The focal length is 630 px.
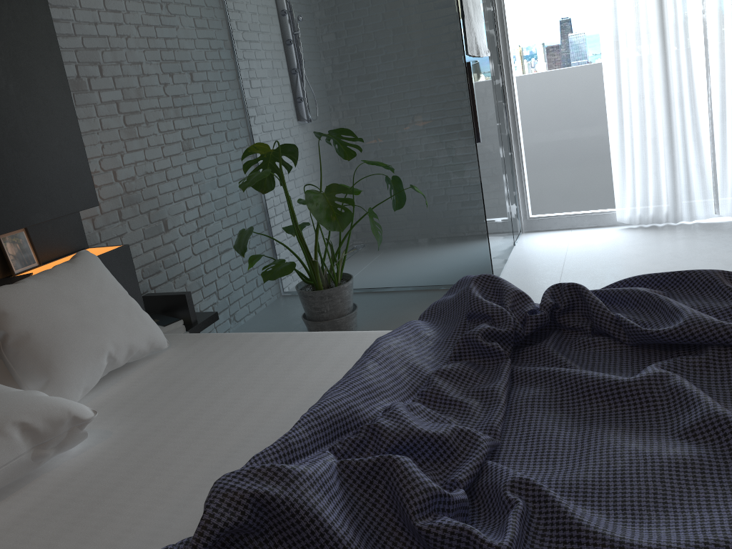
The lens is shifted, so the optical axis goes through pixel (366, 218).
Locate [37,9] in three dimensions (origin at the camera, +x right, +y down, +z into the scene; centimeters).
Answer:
(-121, -77, 233)

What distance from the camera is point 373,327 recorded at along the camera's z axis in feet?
10.9

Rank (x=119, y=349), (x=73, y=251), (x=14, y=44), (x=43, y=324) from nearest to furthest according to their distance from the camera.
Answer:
1. (x=43, y=324)
2. (x=119, y=349)
3. (x=14, y=44)
4. (x=73, y=251)

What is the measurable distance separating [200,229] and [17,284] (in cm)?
153

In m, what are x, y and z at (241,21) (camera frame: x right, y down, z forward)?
(-0.75, -1.18, 3.79)

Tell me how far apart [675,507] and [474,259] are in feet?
8.87

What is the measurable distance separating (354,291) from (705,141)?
8.08 feet

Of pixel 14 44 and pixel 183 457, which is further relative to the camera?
pixel 14 44

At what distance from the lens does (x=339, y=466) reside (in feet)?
3.38

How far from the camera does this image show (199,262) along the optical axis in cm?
339

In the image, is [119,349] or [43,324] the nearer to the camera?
[43,324]

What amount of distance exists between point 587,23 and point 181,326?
10.8 feet

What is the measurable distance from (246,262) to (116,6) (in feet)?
5.17

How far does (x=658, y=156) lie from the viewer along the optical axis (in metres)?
4.18

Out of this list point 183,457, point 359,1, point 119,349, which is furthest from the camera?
point 359,1

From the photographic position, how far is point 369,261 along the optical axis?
3874 mm

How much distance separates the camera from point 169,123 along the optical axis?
128 inches

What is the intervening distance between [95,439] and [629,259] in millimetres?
3061

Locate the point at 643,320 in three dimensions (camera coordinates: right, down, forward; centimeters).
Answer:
(64, 23, 145)

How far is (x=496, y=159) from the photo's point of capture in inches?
158

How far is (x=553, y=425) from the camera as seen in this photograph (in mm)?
1220

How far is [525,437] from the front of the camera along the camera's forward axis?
3.98ft

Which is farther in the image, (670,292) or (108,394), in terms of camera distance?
(108,394)
